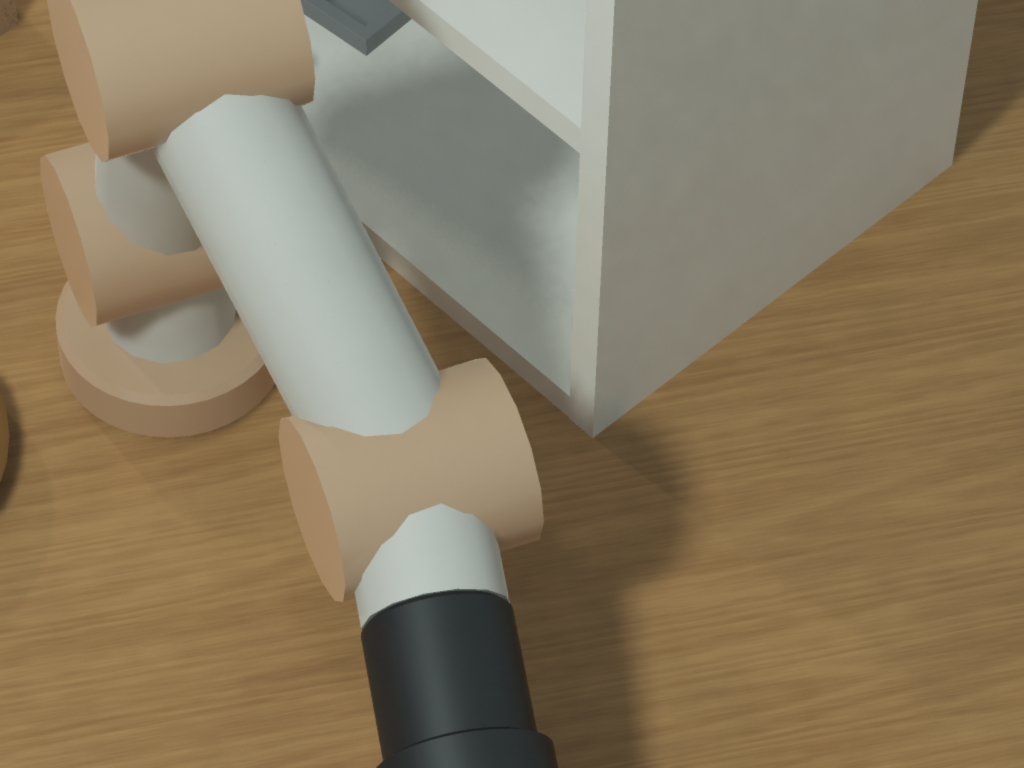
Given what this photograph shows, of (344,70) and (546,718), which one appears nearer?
(546,718)

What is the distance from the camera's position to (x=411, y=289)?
2.090 metres

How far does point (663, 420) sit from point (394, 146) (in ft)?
0.740

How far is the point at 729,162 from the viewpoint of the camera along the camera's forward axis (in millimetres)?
1951

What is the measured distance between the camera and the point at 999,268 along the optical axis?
2.105m

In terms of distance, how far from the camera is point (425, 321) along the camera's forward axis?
207.7 cm

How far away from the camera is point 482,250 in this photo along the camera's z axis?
2.084 m

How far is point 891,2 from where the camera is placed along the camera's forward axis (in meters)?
1.972

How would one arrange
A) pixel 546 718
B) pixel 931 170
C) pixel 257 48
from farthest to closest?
1. pixel 931 170
2. pixel 546 718
3. pixel 257 48

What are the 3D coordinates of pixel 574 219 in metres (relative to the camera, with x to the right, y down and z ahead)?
(0.034, -0.089, 2.099)

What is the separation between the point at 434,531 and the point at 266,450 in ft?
0.850

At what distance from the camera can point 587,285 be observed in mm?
1941

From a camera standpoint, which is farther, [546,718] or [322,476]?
[546,718]

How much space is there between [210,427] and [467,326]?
0.151 meters

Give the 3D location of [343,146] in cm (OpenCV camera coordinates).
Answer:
(-9.2, -13.0, 212.8)

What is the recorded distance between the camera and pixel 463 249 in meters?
2.085

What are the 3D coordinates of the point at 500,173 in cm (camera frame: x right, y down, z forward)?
(-0.6, -11.5, 211.8)

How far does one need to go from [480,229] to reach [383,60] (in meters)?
0.133

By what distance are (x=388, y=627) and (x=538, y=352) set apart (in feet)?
1.007

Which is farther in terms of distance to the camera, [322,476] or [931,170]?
[931,170]

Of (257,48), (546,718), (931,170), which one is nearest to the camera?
(257,48)

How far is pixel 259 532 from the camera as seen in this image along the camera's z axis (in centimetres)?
199.2

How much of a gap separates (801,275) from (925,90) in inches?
4.73
